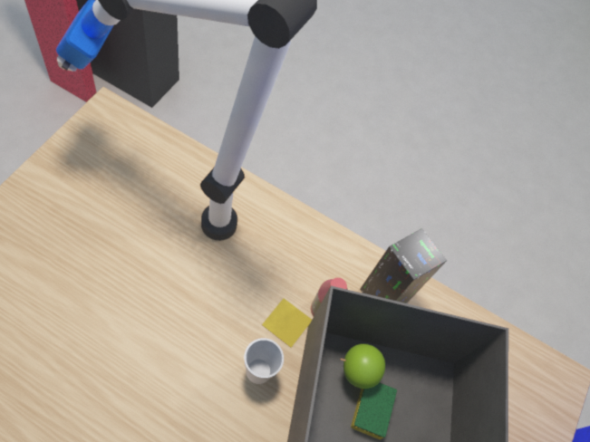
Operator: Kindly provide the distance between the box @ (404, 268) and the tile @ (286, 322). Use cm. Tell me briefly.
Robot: I'd say 27.1 centimeters.
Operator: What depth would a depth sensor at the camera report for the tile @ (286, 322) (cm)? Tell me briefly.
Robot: Estimated at 113.9 centimeters.
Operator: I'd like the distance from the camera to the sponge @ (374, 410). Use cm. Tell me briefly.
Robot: About 105.4 centimeters.
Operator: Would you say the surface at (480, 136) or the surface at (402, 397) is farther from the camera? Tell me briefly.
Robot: That would be the surface at (480, 136).
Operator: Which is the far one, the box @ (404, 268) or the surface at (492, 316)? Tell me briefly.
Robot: That would be the surface at (492, 316).
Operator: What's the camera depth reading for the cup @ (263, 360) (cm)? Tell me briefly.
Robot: It's roughly 109.5 centimeters from the lens.
